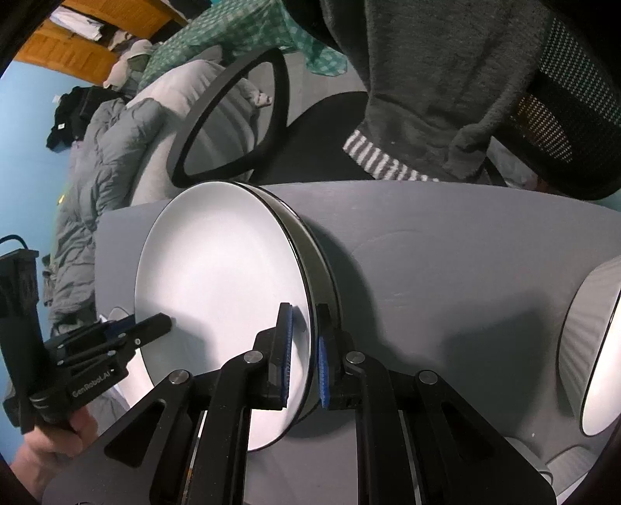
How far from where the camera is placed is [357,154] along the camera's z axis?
334 mm

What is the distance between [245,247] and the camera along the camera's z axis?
145mm

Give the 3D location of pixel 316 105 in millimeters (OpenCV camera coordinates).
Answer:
(24, -266, 372)

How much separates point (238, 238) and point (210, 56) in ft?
4.020

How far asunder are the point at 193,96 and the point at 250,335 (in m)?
0.878

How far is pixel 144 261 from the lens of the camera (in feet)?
0.532

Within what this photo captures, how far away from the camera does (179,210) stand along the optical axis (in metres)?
0.150

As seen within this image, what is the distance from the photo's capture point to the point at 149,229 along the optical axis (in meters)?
0.229

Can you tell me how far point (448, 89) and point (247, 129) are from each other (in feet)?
2.932

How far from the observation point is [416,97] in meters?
0.237

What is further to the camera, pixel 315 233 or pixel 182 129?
pixel 182 129

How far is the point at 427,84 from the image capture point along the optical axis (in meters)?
0.203

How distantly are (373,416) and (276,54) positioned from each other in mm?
425

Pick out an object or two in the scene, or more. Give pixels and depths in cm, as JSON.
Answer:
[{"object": "dark garment", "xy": [427, 77], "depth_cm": 19.4}]

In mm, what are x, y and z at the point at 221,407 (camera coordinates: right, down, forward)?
(-22, 42, 53)

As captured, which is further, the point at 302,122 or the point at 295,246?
the point at 302,122

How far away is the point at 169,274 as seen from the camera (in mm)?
172

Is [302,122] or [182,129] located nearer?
[182,129]
